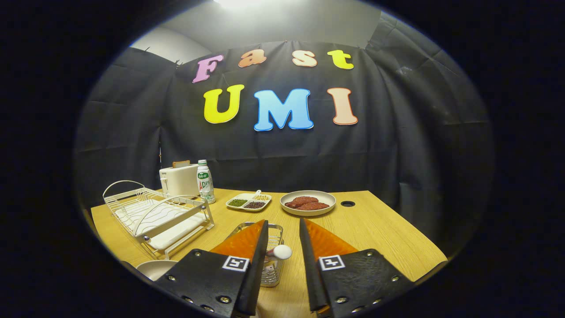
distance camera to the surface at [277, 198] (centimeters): 59.3
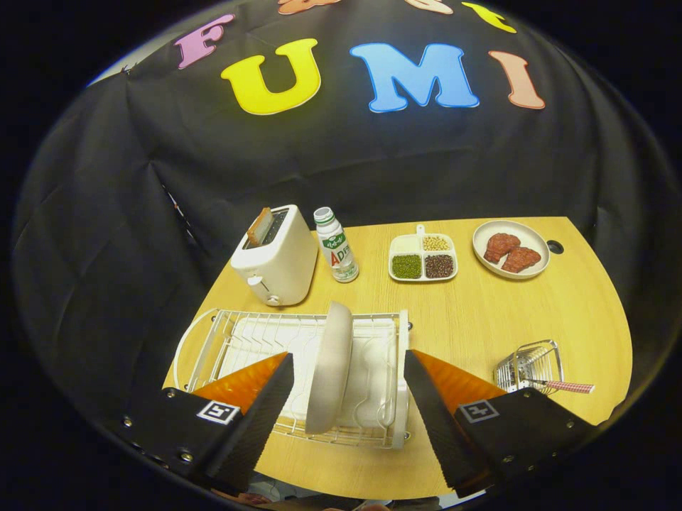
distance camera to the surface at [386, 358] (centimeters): 34.4
